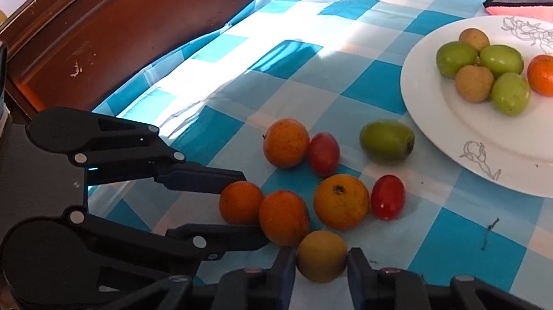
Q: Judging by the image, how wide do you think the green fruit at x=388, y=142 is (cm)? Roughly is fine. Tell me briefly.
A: 3 cm or so.
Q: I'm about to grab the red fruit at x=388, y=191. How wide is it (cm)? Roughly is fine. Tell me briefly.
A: Something like 2 cm.
